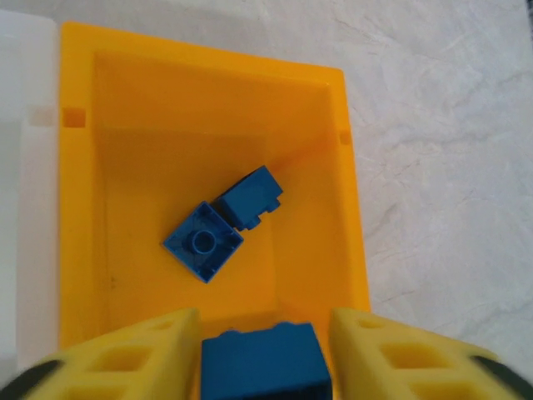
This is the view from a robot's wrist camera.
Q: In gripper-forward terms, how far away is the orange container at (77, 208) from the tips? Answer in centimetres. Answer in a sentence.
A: Along where the gripper points, the separation between its tips and the orange container is 2.5 cm.
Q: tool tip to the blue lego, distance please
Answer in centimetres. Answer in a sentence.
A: The distance separating the blue lego from the fingertips is 1.4 cm.
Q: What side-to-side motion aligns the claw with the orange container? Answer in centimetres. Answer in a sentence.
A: Taken left-right from the claw, the orange container is located 6.0 cm to the left.
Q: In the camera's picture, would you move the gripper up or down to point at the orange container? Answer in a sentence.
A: For the jaws to point directly at the orange container, the camera frame direction is up.
